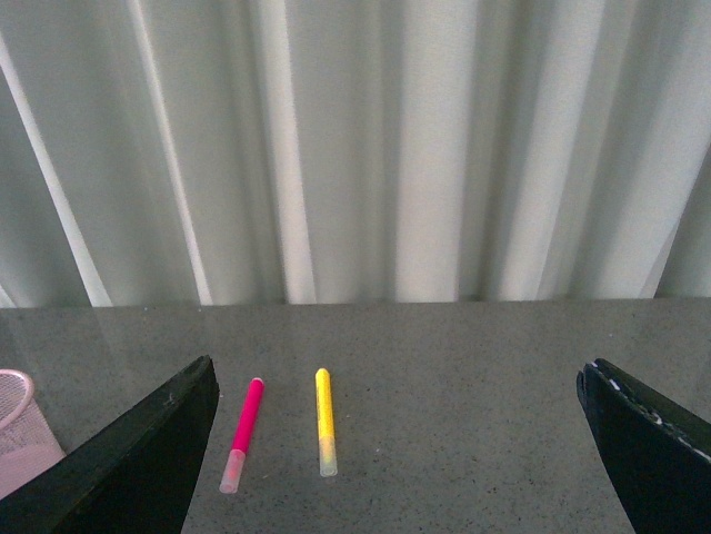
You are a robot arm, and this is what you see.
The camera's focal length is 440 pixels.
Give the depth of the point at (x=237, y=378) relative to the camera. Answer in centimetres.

51.7

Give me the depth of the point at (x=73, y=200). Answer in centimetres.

55.8

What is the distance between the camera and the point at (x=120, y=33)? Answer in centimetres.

50.0

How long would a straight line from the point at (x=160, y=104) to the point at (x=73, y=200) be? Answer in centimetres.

18.1

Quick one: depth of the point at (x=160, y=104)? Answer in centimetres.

49.7

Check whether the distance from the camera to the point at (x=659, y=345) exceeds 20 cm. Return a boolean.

True

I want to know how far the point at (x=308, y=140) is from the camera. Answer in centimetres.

52.8

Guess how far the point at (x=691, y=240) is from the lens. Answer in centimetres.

62.0

